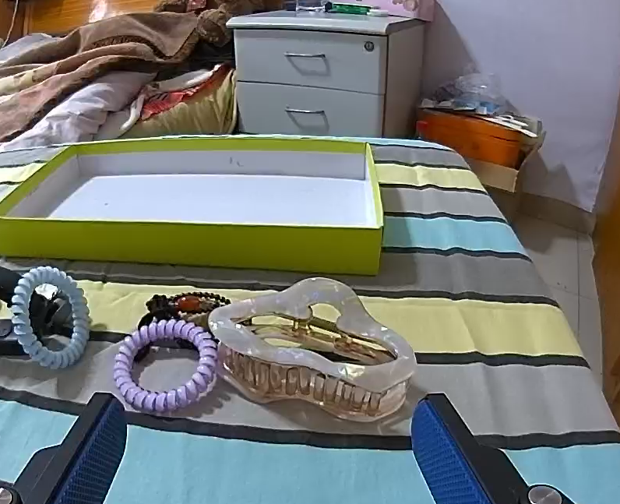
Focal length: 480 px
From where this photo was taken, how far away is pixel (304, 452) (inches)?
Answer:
about 7.4 inches
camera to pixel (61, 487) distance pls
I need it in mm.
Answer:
about 72 millimetres
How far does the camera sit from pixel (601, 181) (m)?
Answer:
about 1.303 metres
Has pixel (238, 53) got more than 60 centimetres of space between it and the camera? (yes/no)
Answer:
yes
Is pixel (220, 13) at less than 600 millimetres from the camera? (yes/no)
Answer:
no
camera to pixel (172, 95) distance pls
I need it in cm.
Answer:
about 109.2 centimetres
